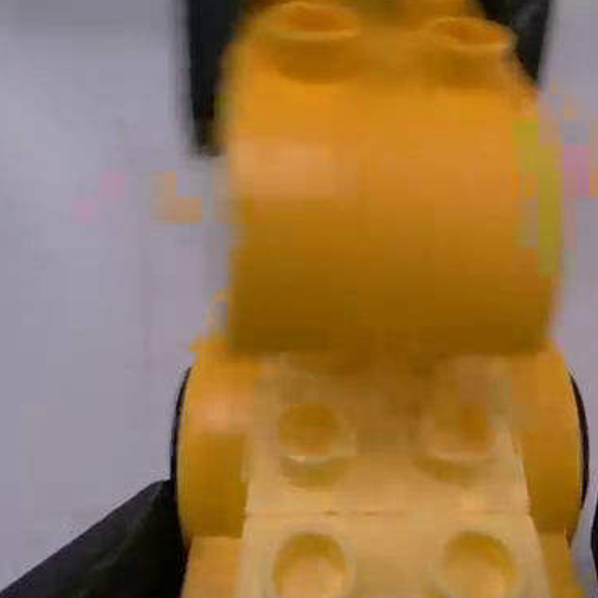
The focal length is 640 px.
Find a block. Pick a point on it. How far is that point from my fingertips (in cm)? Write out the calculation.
Where the fingertips would meet: pixel (389, 514), depth ≈ 9.5 cm
Block: pixel (385, 589), depth ≈ 6.3 cm
Forward = object depth − fingertip depth = 6.3 − 9.5 = -3.2 cm
Right of the fingertips ≈ -0.1 cm
Down from the fingertips ≈ -0.4 cm
Straight-line distance = √(forward² + right² + down²) = √((-3.2)² + (-0.1)² + (-0.4)²) = 3.2 cm
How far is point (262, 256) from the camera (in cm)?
6.0
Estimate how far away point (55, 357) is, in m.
0.132
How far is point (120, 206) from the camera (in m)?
0.170
